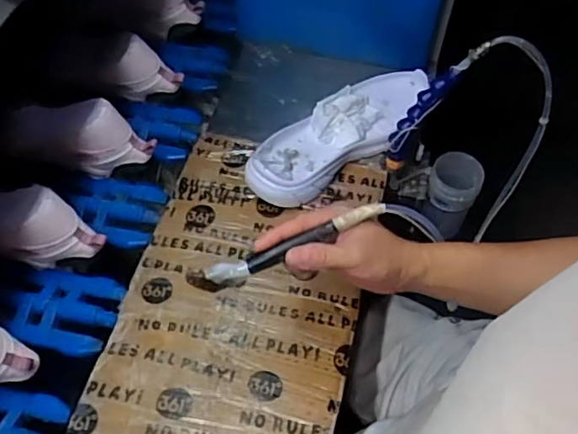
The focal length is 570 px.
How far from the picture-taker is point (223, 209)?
0.69 meters

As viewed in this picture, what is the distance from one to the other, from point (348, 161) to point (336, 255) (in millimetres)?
248

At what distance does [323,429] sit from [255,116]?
1.370 ft

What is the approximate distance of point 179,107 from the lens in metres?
0.84

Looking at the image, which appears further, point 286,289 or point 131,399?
point 286,289

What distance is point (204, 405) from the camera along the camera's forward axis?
56.4 cm

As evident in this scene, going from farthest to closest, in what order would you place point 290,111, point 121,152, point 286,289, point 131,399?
1. point 290,111
2. point 121,152
3. point 286,289
4. point 131,399

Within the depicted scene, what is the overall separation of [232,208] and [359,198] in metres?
0.16

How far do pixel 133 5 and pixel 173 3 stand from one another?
57 mm

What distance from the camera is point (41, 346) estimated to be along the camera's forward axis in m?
0.64

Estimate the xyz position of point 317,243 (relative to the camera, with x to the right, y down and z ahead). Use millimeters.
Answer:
(25, 23, 501)

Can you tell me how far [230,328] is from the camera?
60.6cm

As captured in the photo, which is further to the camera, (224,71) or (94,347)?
(224,71)

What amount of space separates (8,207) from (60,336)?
15.2 centimetres

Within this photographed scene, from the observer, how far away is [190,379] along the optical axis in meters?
0.58

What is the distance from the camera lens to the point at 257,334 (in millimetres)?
605

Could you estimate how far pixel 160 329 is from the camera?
0.61 metres

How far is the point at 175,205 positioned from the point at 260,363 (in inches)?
8.80

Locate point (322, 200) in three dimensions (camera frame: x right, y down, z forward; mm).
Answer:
(41, -20, 698)

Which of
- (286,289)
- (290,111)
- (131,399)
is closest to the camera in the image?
(131,399)

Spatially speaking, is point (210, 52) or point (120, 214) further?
point (210, 52)

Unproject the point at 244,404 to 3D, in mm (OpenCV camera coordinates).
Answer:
(-43, 183, 564)

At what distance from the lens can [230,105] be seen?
0.78m
